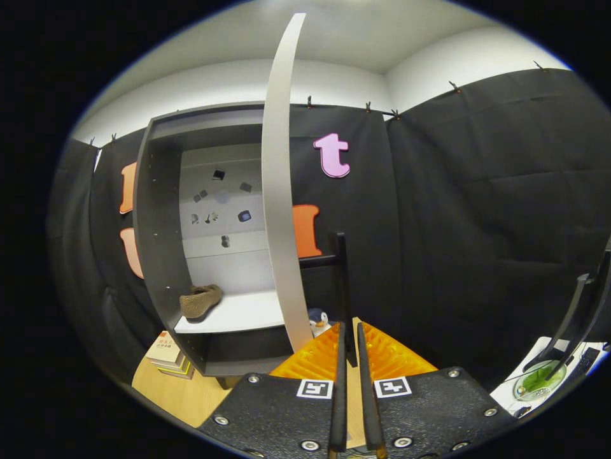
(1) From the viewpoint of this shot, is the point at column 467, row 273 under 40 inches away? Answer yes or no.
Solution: Yes
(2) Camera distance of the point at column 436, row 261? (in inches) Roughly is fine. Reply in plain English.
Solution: About 32 inches.
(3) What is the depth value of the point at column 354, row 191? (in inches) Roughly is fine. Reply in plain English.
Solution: Somewhere near 37 inches.
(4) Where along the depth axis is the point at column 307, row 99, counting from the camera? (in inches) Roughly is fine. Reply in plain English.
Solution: I'd say 36 inches.
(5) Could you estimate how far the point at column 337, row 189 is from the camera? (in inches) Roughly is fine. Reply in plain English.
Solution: That's 37 inches.
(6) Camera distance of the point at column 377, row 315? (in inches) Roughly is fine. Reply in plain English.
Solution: 38 inches.
